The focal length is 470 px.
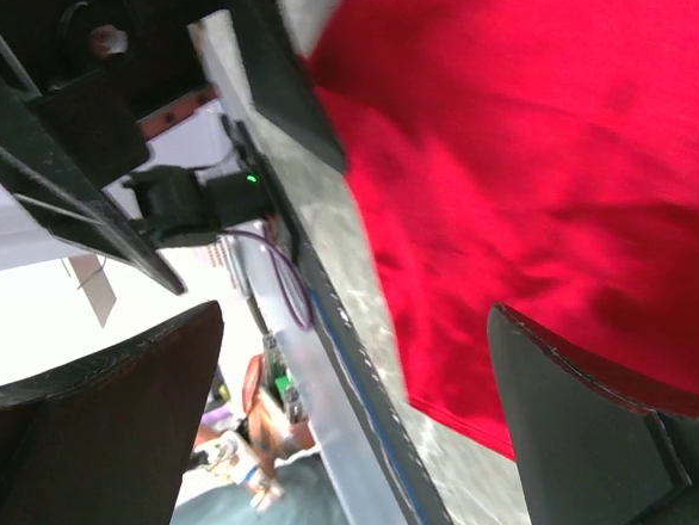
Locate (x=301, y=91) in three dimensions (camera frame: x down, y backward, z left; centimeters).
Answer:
(-7.6, -20.9, 2.1)

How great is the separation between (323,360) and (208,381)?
439mm

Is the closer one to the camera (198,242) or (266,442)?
(198,242)

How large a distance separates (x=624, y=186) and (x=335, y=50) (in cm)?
17.9

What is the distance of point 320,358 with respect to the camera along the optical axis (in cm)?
58.4

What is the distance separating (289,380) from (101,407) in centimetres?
91.5

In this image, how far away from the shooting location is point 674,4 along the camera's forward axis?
9.9cm

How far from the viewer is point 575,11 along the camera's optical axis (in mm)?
122

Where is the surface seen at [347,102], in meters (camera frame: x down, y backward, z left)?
(-0.090, -0.262, 0.001)

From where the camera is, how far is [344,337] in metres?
0.456

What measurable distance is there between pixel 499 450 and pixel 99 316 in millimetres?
1092

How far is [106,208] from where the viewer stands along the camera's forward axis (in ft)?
0.572

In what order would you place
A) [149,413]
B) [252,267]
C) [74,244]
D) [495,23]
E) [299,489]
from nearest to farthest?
[149,413]
[495,23]
[74,244]
[252,267]
[299,489]

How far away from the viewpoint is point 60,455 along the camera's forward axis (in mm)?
76

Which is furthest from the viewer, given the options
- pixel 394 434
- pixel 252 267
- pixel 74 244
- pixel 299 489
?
pixel 299 489

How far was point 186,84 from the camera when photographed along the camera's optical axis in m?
0.239

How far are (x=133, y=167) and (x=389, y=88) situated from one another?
129mm

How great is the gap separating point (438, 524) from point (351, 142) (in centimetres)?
29.9

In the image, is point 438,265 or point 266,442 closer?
point 438,265

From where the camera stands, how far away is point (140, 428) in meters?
0.101

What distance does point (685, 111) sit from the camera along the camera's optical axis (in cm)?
10.4

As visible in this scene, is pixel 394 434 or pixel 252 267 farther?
pixel 252 267

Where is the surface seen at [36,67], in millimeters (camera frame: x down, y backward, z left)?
(-77, -188, 124)
